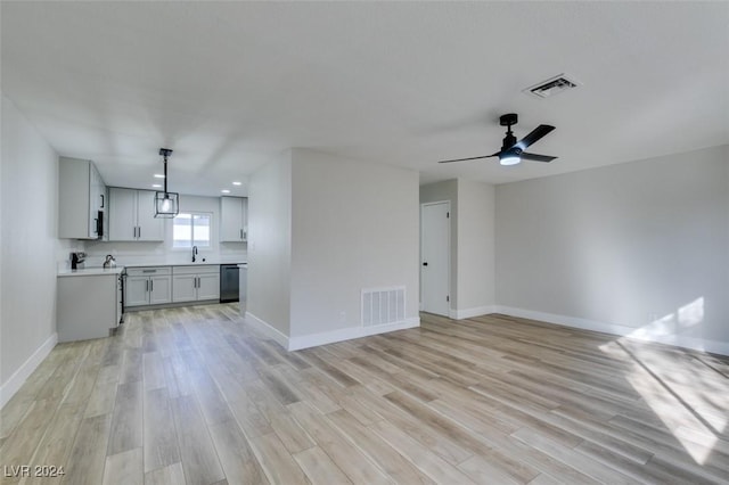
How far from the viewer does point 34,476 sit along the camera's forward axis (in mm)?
1835

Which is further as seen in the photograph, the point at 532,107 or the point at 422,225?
the point at 422,225

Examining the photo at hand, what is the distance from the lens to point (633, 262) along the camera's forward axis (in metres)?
4.73

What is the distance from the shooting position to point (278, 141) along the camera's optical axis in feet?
12.8

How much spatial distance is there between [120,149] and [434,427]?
4741 mm

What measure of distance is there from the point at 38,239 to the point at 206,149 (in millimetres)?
2024

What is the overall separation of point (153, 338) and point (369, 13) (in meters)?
4.91

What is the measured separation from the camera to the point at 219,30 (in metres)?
1.89

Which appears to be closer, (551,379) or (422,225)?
(551,379)

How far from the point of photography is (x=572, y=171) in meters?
5.37

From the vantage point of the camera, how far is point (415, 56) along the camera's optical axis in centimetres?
215

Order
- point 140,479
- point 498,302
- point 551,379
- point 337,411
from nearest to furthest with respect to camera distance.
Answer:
1. point 140,479
2. point 337,411
3. point 551,379
4. point 498,302

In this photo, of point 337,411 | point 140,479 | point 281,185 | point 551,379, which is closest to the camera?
point 140,479

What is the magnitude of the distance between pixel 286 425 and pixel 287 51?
8.42ft

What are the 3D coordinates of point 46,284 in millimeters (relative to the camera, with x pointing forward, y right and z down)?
(3889, -3763, 491)

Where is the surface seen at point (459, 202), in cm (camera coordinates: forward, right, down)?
(600, 174, -74)

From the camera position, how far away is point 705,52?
6.84 feet

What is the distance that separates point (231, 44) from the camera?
2027 millimetres

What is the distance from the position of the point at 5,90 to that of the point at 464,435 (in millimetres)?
4331

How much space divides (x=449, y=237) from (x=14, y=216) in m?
5.67

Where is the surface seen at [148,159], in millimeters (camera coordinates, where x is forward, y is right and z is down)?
(4648, -3049, -1167)

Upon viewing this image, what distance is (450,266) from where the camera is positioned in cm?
604

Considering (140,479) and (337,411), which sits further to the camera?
(337,411)
